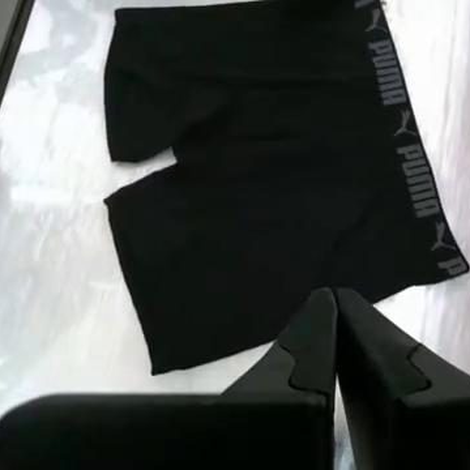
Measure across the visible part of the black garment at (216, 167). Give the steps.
Physical size: about 34.6 cm
Opposite edges: (108, 204), (409, 103)
Size in pixels = sqrt((409 - 108)^2 + (204 - 103)^2) = 317 px
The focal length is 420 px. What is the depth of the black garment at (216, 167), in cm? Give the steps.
Depth = focal length * physical size / size in pixels = 420 * 34.6 / 317 = 45.8 cm
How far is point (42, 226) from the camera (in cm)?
46.5
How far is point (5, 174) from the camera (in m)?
0.478
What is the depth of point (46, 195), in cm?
47.0
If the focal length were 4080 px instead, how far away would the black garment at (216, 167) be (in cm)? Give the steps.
Depth = focal length * physical size / size in pixels = 4080 * 34.6 / 317 = 445.3 cm
